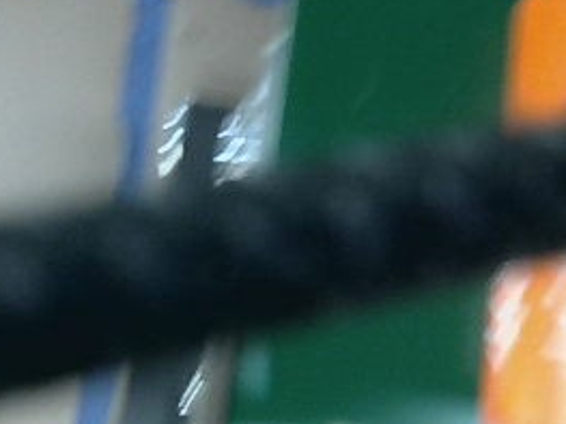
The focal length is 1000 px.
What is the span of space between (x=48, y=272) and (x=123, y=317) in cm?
1.3

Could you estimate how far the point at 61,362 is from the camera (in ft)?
0.514

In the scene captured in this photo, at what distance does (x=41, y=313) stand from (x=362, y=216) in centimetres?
5.5

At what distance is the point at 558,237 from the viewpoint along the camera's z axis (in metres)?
0.167

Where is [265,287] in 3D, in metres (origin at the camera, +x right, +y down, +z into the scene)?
(-0.003, 0.013, 0.169)

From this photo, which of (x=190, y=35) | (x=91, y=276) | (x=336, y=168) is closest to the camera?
(x=91, y=276)

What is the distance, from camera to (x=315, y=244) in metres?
0.172

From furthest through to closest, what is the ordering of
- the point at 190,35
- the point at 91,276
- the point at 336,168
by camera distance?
the point at 190,35 → the point at 336,168 → the point at 91,276

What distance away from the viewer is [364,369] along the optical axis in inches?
7.73

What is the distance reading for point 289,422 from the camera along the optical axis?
0.199 m

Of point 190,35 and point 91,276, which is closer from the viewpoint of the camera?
point 91,276

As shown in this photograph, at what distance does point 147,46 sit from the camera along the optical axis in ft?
0.892

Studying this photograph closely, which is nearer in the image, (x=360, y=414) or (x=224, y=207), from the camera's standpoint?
(x=224, y=207)

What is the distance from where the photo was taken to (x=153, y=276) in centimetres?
16.3

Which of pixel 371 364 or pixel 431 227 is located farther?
pixel 371 364

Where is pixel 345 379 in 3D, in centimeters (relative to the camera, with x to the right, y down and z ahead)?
(1.2, 3.3, 19.7)

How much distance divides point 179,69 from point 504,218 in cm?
12.8

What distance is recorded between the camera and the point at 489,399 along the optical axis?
18.1 cm

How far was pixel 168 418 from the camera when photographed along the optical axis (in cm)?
21.5

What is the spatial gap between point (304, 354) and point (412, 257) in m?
0.037

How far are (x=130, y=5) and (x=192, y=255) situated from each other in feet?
0.407

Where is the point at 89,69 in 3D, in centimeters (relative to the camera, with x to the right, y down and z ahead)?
(-5.1, -3.8, 27.5)

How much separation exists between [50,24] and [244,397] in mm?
127
